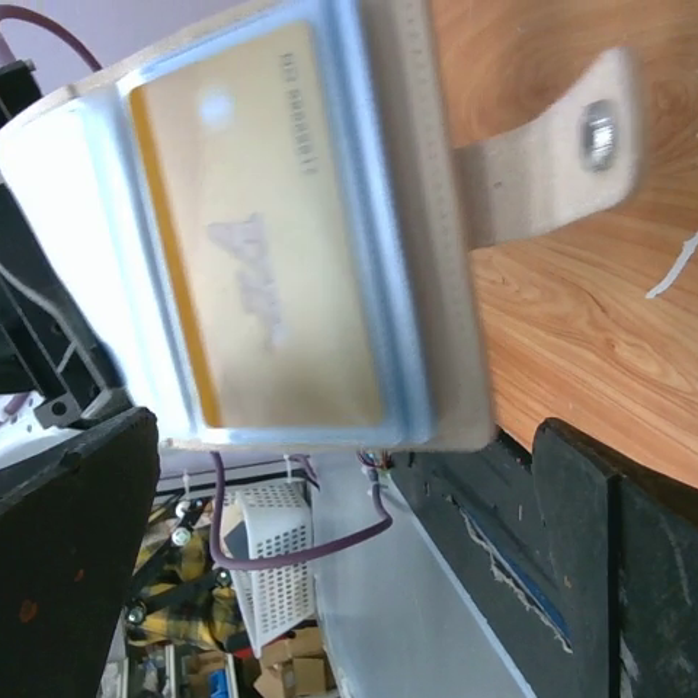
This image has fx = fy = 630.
Query: In a horizontally flipped print of this photo, which half, right or left, should you tell a friend to check for the gold card at (229,117)? Answer in JSON.
Result: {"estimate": "right"}
Query: Suppose I mirror this picture across its horizontal axis. Would the gold card at (229,117) then appear on the right or left? Answer in JSON.
Result: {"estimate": "left"}
Query: If this photo were flipped top to bottom, which half would the part of the beige card holder at (493,192) appear in, left or right? Answer in JSON.
Result: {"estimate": "right"}
